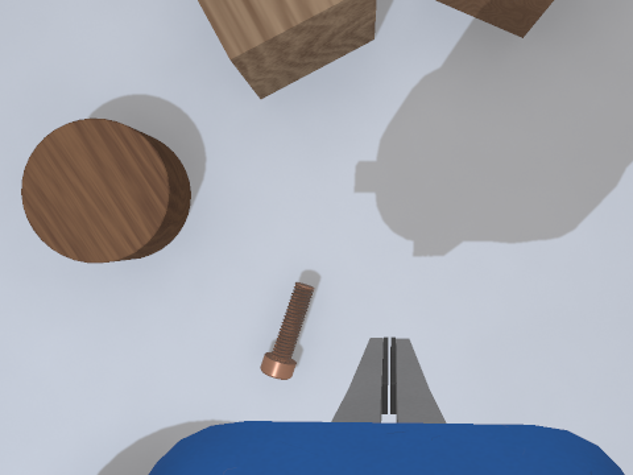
Question: How far is the cylinder at 104,191 displaced sideways from the gripper fingers? Use cm. Round it.
Answer: left 10 cm

Question: Sideways, where's the bolt at 288,335 compared to the fingertips? Use cm. Round it.
Answer: left 4 cm

Question: The surface at 541,399 on the left side of the tool? Yes or no?
Answer: no

Question: Going 5 cm along the direction the fingers point: short of the cylinder at 104,191 still? Yes or no?
Answer: no

